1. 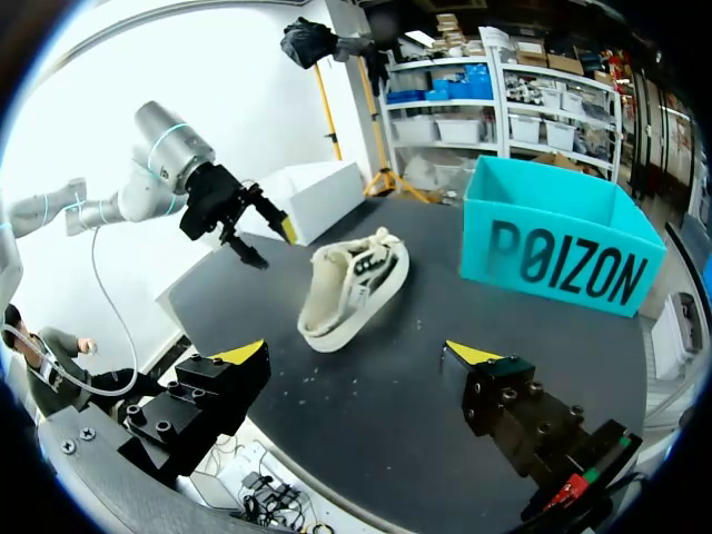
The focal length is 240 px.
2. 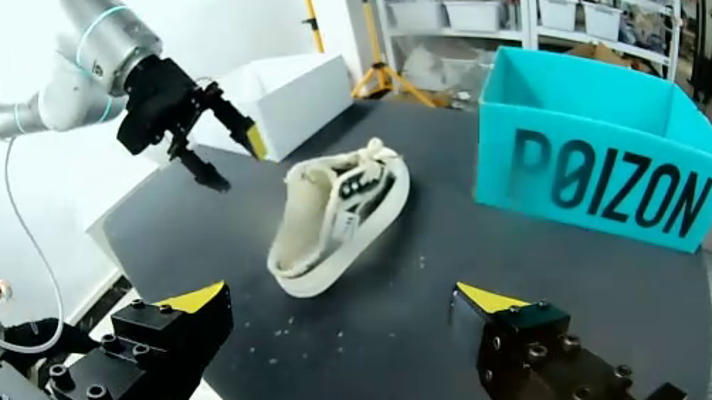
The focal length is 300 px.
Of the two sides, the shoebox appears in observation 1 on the right.
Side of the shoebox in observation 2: right.
